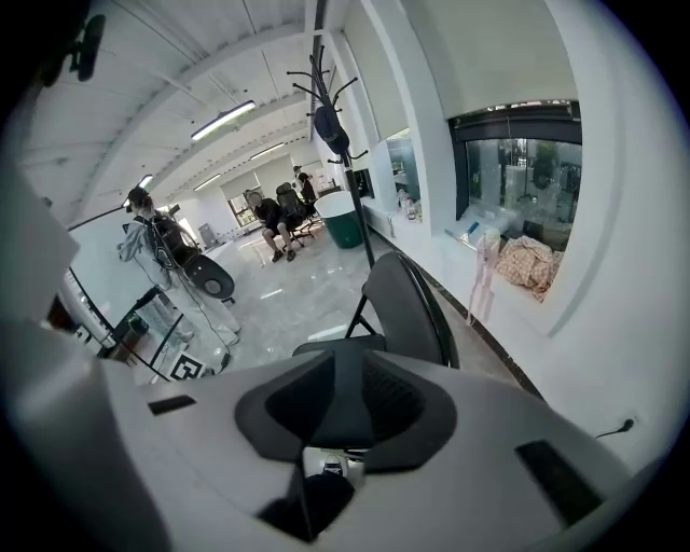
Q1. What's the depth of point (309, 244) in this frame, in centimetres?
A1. 296.4 cm

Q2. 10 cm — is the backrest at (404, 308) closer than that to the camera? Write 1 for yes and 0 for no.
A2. 0

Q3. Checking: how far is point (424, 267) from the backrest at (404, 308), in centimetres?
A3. 119.3 cm

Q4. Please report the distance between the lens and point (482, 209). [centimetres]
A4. 85.5 cm

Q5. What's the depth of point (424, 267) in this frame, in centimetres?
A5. 130.5 cm

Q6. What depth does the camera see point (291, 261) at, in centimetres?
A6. 257.6 cm

